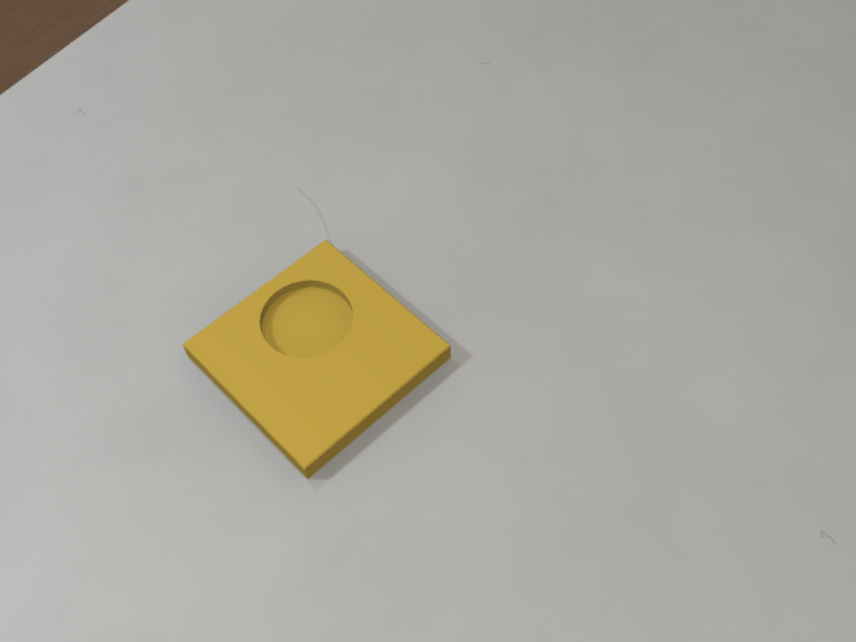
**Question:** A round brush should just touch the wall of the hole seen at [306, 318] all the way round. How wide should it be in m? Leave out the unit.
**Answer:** 0.035

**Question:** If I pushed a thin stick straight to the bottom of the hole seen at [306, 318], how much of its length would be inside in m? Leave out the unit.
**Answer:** 0.004

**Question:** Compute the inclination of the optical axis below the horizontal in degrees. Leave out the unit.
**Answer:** 56

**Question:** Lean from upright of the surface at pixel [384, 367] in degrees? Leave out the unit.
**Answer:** 90

